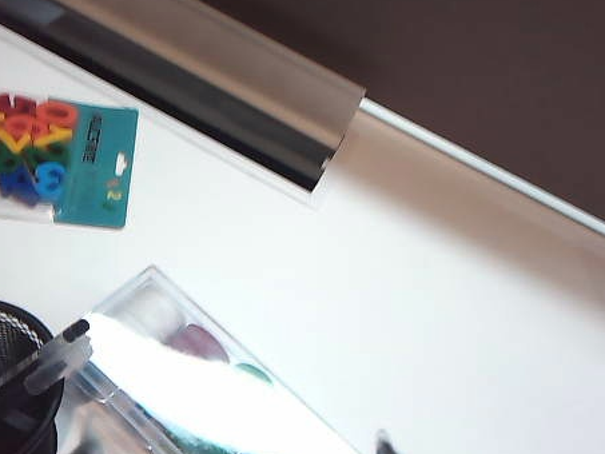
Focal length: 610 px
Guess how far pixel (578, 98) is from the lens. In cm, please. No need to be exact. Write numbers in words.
fifty-two centimetres
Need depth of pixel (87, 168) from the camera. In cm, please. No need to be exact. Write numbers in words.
forty-eight centimetres
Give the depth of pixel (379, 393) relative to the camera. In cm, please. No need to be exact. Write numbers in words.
forty-four centimetres
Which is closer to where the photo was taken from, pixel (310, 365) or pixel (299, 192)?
pixel (310, 365)
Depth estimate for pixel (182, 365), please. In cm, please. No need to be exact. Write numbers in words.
thirty-seven centimetres
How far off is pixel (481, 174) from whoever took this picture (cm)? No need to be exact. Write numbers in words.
sixty-three centimetres
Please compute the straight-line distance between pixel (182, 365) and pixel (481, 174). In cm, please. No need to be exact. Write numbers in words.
thirty-nine centimetres
